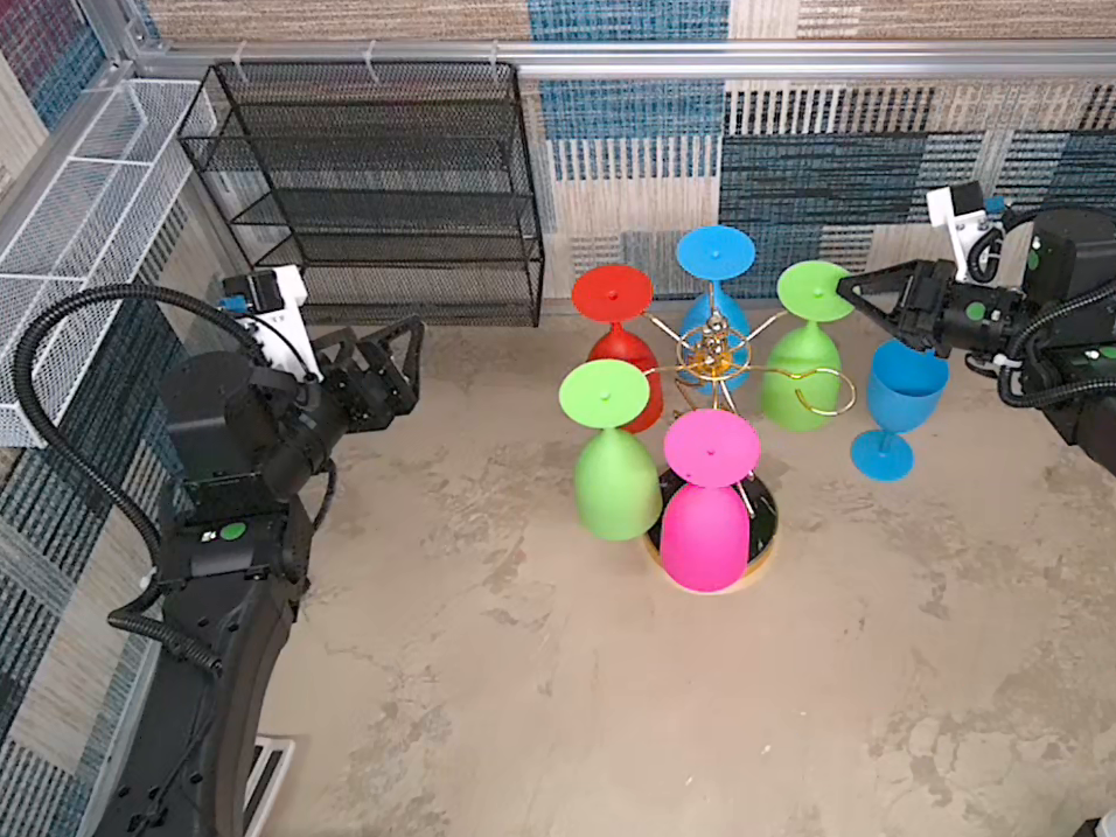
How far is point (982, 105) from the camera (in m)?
1.044
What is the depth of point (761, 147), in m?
1.083
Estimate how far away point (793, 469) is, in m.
1.057
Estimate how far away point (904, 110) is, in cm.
104.7
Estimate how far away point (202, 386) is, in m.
0.565
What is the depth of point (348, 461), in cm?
107.6
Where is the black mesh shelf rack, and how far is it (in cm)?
(379, 173), 110.2 cm
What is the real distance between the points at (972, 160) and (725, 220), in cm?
31.7
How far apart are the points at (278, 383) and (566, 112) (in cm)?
51.1
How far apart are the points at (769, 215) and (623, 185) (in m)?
0.198
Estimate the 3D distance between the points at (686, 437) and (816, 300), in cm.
19.7
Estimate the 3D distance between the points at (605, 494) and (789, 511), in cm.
29.0
